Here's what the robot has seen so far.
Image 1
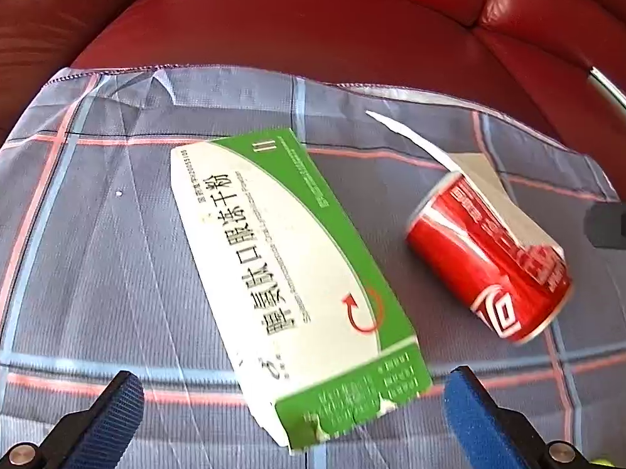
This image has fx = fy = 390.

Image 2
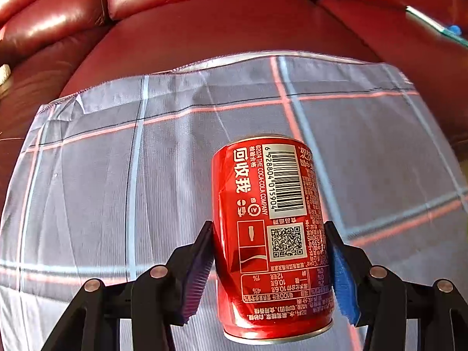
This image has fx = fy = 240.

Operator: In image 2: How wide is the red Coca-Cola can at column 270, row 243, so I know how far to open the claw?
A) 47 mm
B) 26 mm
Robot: A
